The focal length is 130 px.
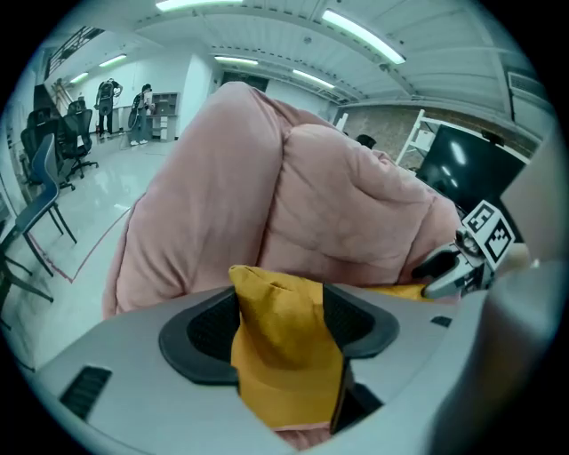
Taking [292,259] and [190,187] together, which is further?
[292,259]

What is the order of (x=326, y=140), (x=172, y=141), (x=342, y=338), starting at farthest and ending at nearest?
(x=172, y=141)
(x=326, y=140)
(x=342, y=338)

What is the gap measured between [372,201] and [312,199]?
104 mm

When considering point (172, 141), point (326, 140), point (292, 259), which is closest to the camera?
point (326, 140)

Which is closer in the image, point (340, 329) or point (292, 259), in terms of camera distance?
point (340, 329)

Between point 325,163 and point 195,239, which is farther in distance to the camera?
point 325,163

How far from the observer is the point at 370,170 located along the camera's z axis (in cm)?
18.0

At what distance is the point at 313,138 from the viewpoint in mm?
170

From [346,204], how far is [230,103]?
21.3 centimetres

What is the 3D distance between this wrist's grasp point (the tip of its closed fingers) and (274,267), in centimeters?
11.9

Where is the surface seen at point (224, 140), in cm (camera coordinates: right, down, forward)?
(-6.3, -8.9, 12.5)

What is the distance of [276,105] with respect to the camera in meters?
0.17

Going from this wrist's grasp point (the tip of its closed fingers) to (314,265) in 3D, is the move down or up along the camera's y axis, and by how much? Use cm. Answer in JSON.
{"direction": "down", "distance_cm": 2.8}

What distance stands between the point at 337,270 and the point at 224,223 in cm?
23.4

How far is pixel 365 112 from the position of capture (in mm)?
2806

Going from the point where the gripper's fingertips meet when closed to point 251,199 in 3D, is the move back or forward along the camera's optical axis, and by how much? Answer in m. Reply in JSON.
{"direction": "forward", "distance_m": 0.048}

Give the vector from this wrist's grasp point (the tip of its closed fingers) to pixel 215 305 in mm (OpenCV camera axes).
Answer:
(-42, -11, -52)

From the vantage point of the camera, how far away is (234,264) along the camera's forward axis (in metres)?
0.16

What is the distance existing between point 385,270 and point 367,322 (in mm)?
292

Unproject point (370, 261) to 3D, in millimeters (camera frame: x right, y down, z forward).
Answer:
(191, 85, 257)

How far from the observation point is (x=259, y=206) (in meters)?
0.17

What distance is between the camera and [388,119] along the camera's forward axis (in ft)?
7.01

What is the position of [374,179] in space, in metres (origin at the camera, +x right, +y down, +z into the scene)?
(0.145, -0.068, 0.182)

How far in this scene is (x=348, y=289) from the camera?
0.07 m

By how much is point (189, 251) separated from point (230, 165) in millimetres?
98

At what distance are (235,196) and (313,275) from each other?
0.20m

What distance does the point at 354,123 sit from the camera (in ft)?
10.68
